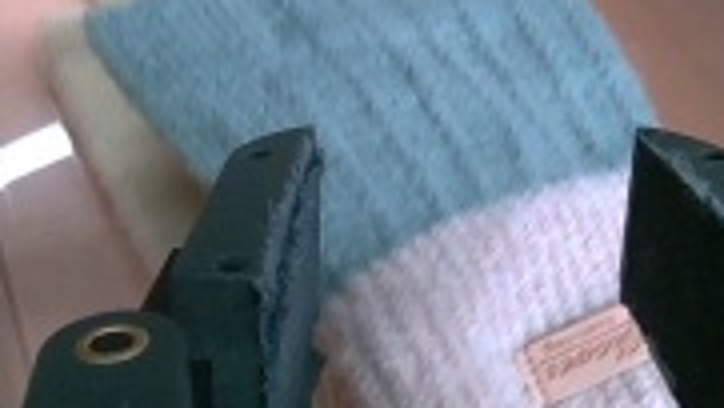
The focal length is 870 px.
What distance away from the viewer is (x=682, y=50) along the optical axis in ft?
0.766

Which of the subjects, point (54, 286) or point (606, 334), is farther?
point (54, 286)

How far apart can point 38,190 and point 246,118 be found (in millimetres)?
81

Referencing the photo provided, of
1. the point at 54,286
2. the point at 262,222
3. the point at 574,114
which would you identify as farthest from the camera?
the point at 54,286

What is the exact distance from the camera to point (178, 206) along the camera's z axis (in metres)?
0.196

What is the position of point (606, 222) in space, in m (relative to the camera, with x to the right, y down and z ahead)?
(0.043, 0.003, 0.152)

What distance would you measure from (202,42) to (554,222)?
0.068m

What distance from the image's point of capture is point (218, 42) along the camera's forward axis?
15.1 cm

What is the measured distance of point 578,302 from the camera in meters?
0.143

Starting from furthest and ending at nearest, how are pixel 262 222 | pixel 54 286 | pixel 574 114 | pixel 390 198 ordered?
pixel 54 286
pixel 574 114
pixel 390 198
pixel 262 222

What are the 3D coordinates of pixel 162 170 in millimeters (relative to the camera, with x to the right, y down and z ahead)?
(-45, -8, 197)

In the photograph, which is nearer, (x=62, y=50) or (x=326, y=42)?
(x=326, y=42)

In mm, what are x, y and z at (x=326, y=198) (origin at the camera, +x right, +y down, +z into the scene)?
(-6, -1, 140)

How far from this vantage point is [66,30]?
203 mm

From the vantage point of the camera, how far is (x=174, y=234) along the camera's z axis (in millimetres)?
194

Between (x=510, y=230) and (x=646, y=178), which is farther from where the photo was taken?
(x=510, y=230)

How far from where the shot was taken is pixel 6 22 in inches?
8.31

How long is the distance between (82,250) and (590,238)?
0.115 m

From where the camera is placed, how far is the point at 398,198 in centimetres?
14.2

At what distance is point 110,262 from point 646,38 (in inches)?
6.21

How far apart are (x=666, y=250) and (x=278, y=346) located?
0.137 ft

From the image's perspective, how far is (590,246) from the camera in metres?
0.149

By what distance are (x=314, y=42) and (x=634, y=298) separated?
8.1 centimetres
